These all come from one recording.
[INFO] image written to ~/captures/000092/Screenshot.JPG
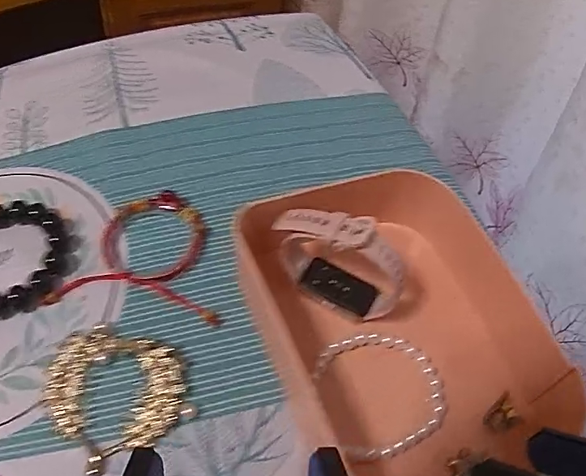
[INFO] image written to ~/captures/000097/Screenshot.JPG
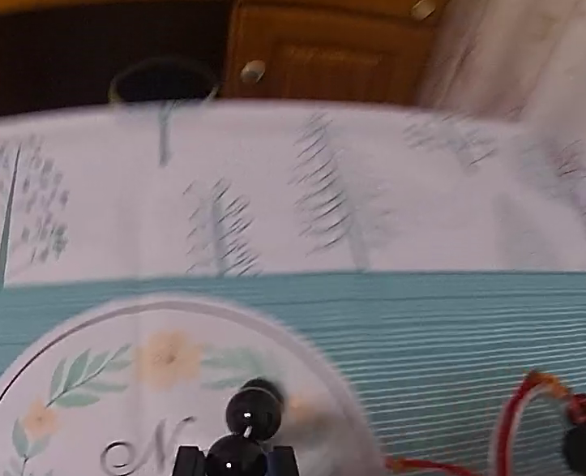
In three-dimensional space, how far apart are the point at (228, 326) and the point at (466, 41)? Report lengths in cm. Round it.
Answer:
68 centimetres.
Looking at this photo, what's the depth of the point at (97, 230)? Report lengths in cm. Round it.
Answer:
28 centimetres.
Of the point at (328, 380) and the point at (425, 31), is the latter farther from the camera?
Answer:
Yes.
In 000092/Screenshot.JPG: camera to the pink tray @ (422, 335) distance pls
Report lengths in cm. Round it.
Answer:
27 centimetres.
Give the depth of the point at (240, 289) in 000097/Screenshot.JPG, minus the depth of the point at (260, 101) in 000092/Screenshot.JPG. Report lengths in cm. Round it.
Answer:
-12 centimetres.
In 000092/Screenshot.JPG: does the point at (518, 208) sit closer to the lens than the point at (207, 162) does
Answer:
No.
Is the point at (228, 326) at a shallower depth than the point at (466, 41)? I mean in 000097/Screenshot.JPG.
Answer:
Yes.
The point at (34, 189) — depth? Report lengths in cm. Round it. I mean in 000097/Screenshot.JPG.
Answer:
29 centimetres.
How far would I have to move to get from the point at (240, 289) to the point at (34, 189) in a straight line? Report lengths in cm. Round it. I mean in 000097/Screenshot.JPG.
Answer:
15 centimetres.
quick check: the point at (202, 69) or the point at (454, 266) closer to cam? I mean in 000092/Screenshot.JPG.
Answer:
The point at (454, 266).
